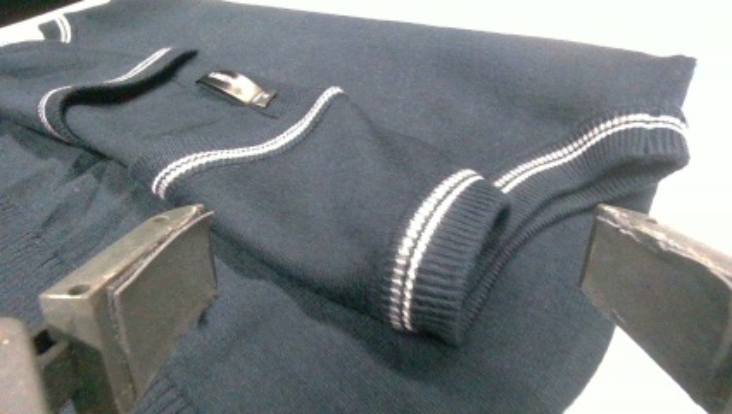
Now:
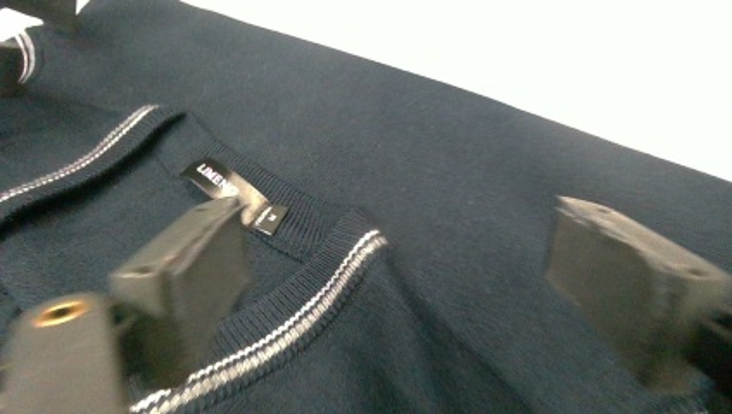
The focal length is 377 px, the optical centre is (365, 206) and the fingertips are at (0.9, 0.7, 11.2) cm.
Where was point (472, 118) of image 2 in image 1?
[407, 38]
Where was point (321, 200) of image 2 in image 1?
[301, 87]
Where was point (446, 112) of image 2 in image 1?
[388, 36]
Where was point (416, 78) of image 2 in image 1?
[367, 20]
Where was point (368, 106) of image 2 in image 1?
[334, 40]
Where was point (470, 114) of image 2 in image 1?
[406, 36]
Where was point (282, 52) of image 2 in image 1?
[268, 18]
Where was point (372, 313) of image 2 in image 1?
[336, 128]
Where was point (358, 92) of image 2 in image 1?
[326, 34]
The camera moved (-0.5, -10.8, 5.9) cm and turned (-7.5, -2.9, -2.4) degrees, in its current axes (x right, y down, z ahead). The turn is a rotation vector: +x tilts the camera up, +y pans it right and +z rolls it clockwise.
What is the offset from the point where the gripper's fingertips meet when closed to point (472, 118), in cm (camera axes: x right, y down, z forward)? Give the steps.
In image 1: (407, 38)
Lens distortion: small
Corrected for the turn = (407, 38) rotated by (7.5, 2.9, 2.4) degrees = (439, -24)
Shift in y = -24 - 118 = -142 px
Pixels from centre = -24 - 206 = -230 px
Depth = (focal length * move down - pixels from centre * move ahead) / shift = (377 * (-10.8) - (-230) * 5.9) / (-142) = (-4071.6 - (-1357)) / (-142) = -2714.6 / (-142) = 19.1 cm
Right of the camera = (x - centre x) * depth / focal length = (472 - 365) * 19.1 / 377 = 5.4 cm
Down from the camera = (y - centre y) * depth / focal length = (118 - 206) * 19.1 / 377 = -4.5 cm
From the fingertips = (right, down, depth) - fingertips = (5.4, -4.5, 19.1) - (0.9, 0.7, 11.2) = (4.5, -5.2, 7.9) cm
Between the fingers? no
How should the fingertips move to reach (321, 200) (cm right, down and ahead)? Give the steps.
In image 1: (301, 87)
Lens distortion: small
Corrected for the turn = (301, 87) rotated by (7.5, 2.9, 2.4) degrees = (324, 29)
Shift in y = 29 - 200 = -171 px
Pixels from centre = 29 - 206 = -177 px
Depth = (focal length * move down - pixels from centre * move ahead) / shift = (377 * (-10.8) - (-177) * 5.9) / (-171) = (-4071.6 - (-1044.3)) / (-171) = -3027.3 / (-171) = 17.7 cm
Right of the camera = (x - centre x) * depth / focal length = (321 - 365) * 17.7 / 377 = -2.1 cm
Down from the camera = (y - centre y) * depth / focal length = (200 - 206) * 17.7 / 377 = -0.3 cm
From the fingertips = (right, down, depth) - fingertips = (-2.1, -0.3, 17.7) - (0.9, 0.7, 11.2) = (-3.0, -1.0, 6.5) cm
Between the fingers? no
